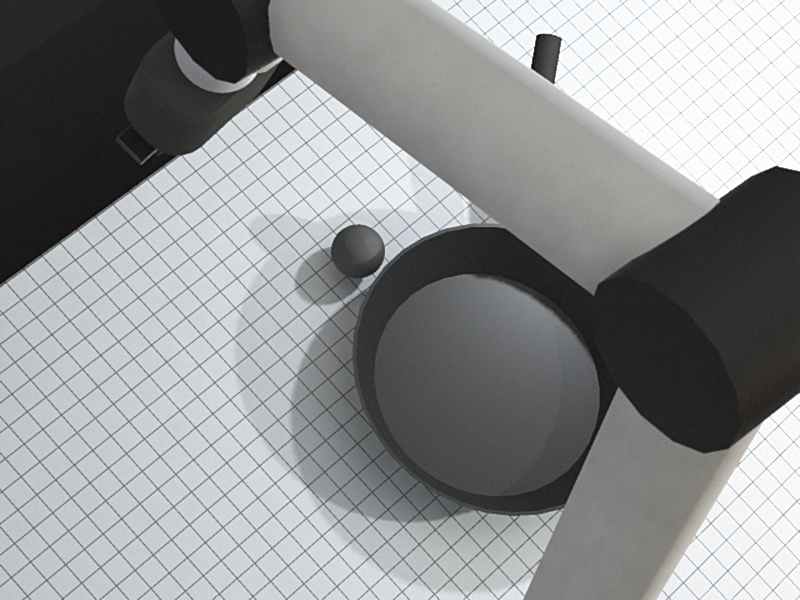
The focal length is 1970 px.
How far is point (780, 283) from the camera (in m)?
0.818
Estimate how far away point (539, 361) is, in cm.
157.7
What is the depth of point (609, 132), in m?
0.893
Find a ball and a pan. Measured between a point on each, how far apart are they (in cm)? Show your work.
Ball: pixel (358, 251), depth ≈ 153.2 cm
Pan: pixel (483, 364), depth ≈ 156.4 cm
Difference in the image plane ≈ 13.3 cm
Depth difference = 156.4 - 153.2 = 3.2 cm
Straight-line distance = sqrt(difference in the image plane^2 + depth difference^2) = sqrt(13.3^2 + 3.2^2) = 13.7 cm
